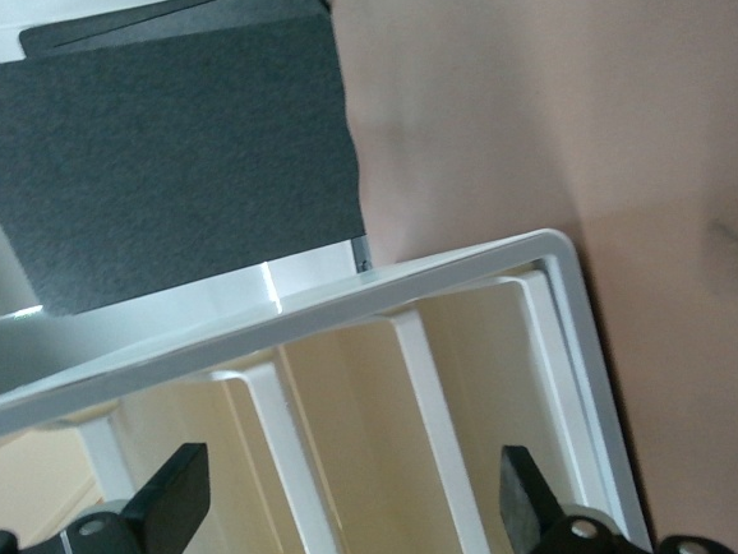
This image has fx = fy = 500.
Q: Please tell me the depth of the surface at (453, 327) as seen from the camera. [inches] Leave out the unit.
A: 9.3
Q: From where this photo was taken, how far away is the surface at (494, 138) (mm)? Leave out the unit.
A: 285
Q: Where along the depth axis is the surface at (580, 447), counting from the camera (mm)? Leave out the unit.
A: 239
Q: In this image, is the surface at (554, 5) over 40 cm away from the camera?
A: No.
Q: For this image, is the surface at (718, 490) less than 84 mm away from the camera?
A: No.
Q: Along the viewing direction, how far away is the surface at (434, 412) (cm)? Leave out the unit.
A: 22.3
